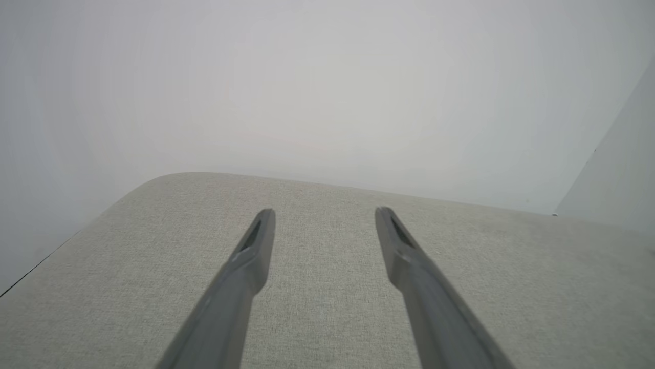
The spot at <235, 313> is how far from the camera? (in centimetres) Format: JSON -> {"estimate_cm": 6.8}
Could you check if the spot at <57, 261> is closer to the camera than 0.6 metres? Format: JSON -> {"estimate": true}
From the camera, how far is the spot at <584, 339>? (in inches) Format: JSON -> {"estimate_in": 9.0}
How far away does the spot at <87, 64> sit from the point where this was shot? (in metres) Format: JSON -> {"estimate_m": 0.481}
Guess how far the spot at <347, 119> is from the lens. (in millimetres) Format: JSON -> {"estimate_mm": 569}
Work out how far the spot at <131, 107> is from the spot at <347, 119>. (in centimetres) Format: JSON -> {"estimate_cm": 47.0}
